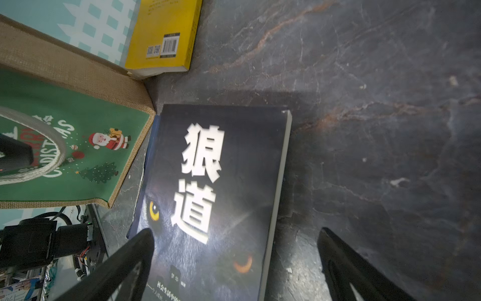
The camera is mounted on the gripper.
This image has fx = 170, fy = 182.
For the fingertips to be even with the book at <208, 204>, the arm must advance 1.8 in.
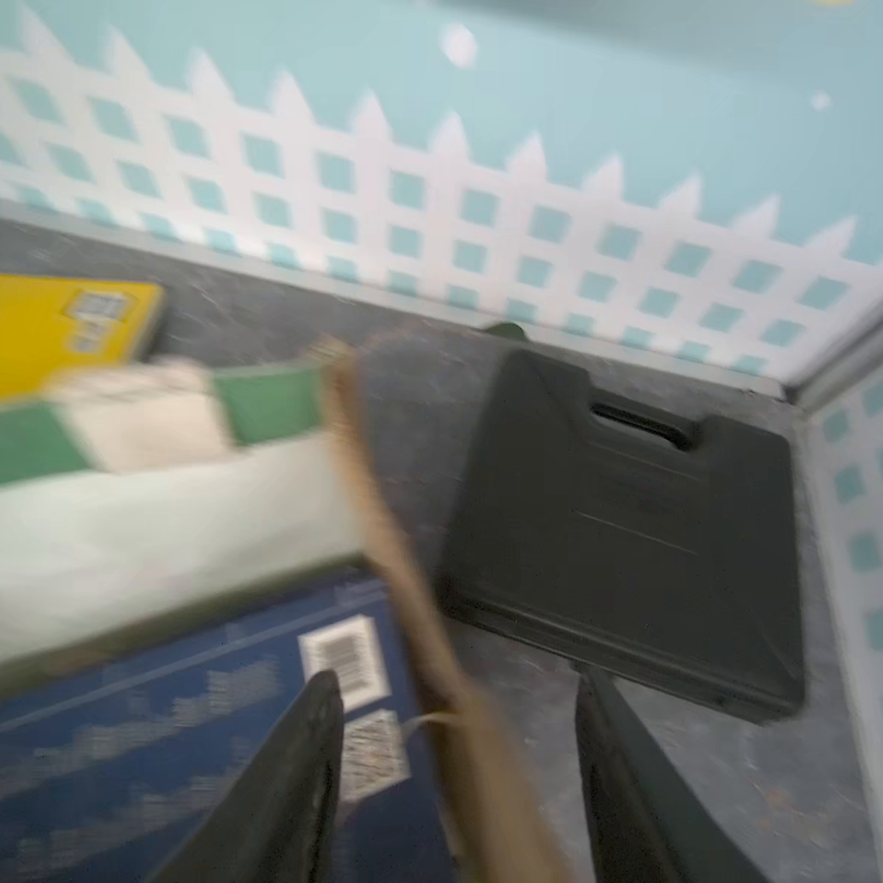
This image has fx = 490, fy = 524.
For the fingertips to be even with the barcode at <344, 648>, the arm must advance 3.9 in.
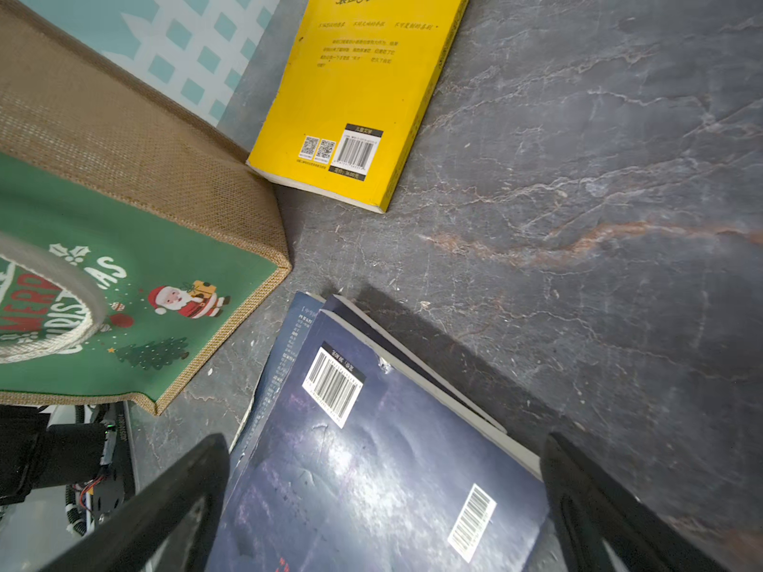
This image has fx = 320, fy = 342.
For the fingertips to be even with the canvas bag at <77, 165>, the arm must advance 5.3 in.
